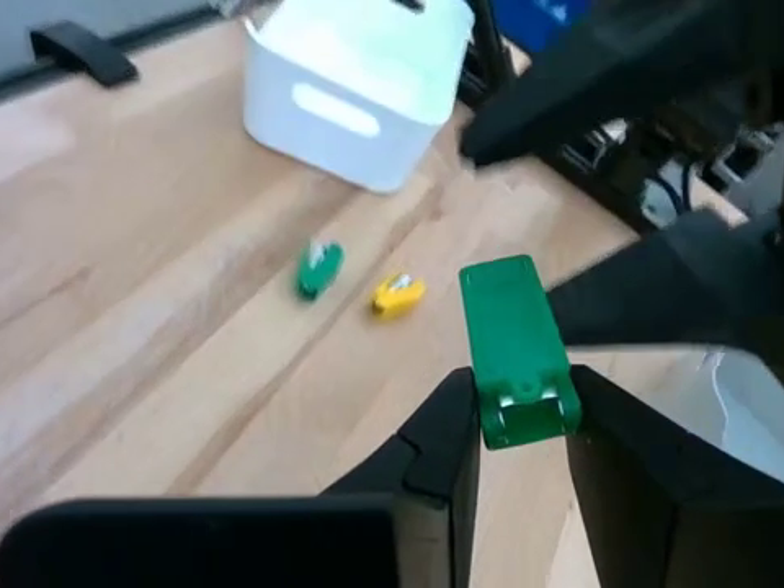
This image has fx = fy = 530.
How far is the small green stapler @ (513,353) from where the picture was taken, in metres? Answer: 0.094 metres
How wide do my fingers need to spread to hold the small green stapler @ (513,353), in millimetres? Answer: 16 millimetres
